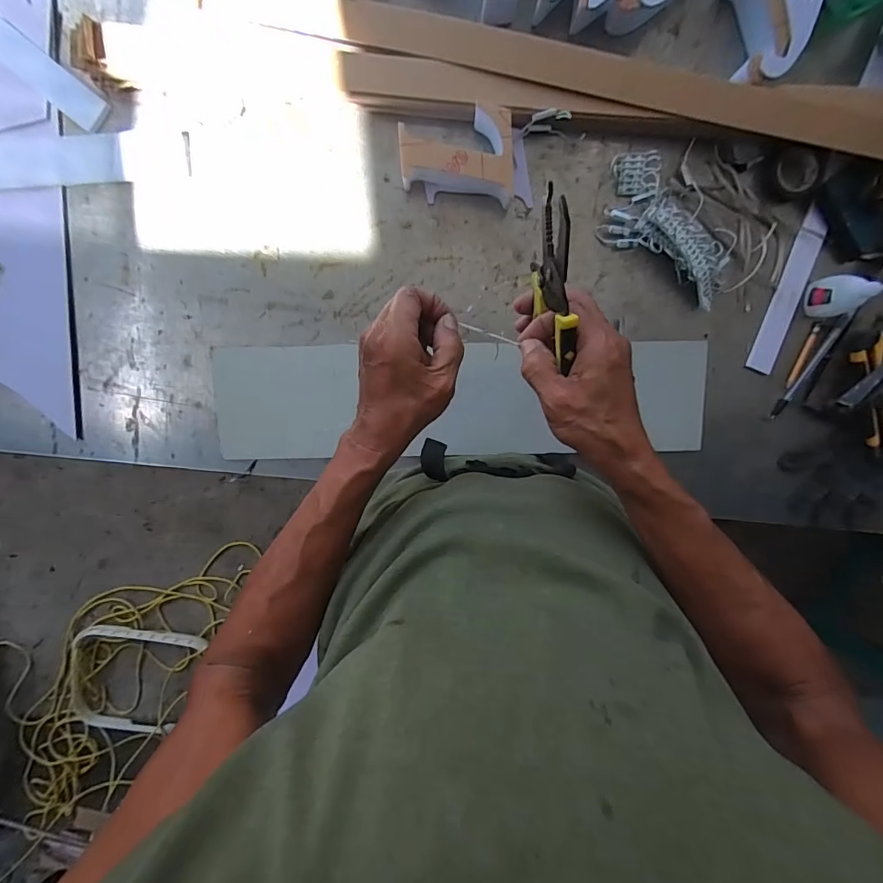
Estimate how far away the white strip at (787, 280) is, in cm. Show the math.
Edge pixels: (819, 214), (756, 372)
Physical size across the line of sight ≈ 20.9 cm
Size in pixels = √((819 - 756)² + (372 - 214)²) = 170 px
Focal length ≈ 460 px
Depth = focal length × physical size / size in pixels = 460 × 20.9 / 170 = 56.6 cm
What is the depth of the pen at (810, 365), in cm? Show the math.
Edge pixels: (849, 314), (773, 417)
Physical size across the line of sight ≈ 15.9 cm
Size in pixels = √((849 - 773)² + (417 - 314)²) = 128 px
Depth = focal length × physical size / size in pixels = 460 × 15.9 / 128 = 57.1 cm
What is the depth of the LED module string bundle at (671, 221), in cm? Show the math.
Edge pixels: (613, 179), (730, 258)
Physical size across the line of sight ≈ 16.4 cm
Size in pixels = √((730 - 613)² + (258 - 179)²) = 141 px
Depth = focal length × physical size / size in pixels = 460 × 16.4 / 141 = 53.5 cm
